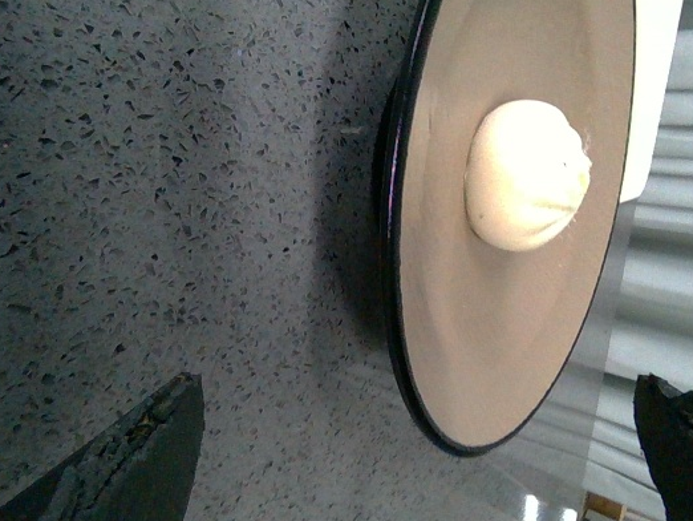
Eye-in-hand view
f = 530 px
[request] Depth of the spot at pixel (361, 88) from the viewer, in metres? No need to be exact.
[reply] Approximately 0.18 m.
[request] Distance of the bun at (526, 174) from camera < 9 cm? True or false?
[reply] False.
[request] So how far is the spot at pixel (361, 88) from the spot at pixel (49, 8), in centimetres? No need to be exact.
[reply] Approximately 10 cm.
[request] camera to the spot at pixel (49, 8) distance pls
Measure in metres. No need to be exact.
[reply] Approximately 0.10 m.
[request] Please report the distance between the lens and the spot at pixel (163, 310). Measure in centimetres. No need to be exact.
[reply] Approximately 14 cm.
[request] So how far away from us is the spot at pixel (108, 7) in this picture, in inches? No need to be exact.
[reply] Approximately 4 in.
